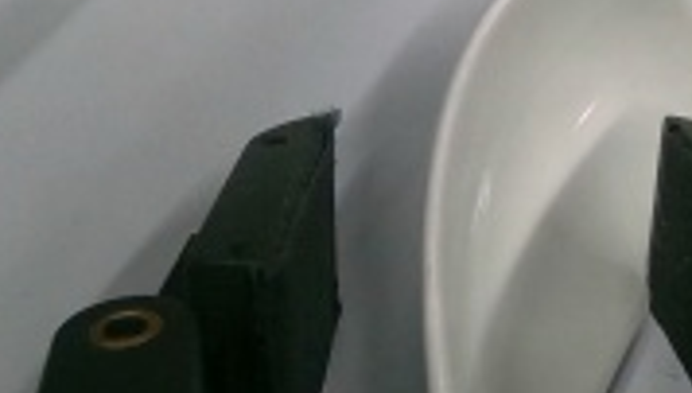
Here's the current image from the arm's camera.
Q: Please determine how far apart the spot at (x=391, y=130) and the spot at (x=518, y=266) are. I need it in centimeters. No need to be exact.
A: It's about 3 centimeters.
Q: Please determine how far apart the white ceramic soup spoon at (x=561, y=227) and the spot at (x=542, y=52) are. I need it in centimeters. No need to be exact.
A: It's about 2 centimeters.
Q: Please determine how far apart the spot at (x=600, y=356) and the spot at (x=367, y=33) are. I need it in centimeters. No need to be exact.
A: It's about 6 centimeters.
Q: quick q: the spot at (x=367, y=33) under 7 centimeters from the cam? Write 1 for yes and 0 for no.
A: 0
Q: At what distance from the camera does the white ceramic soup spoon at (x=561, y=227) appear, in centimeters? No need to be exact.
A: Close to 10 centimeters.
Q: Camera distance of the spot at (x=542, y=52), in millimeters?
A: The spot at (x=542, y=52) sits about 98 millimeters away.
